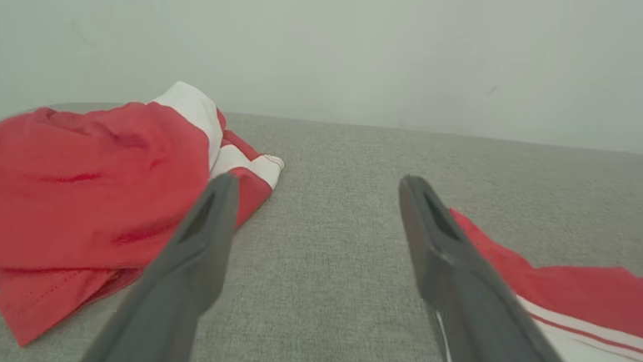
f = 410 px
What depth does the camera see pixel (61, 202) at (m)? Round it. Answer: 0.22 m
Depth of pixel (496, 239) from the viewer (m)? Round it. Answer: 0.27 m
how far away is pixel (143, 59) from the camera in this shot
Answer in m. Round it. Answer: 0.54 m
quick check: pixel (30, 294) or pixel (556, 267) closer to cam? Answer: pixel (30, 294)
